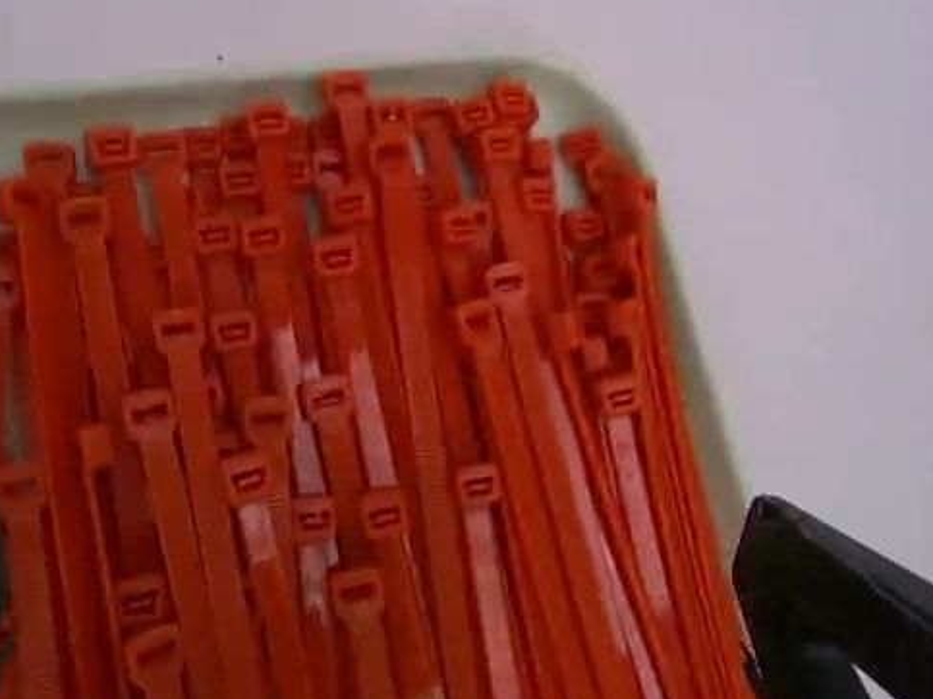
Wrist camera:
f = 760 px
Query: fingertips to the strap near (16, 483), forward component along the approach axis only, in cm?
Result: ~3.2 cm
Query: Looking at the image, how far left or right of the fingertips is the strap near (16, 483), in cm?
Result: Left 6.3 cm
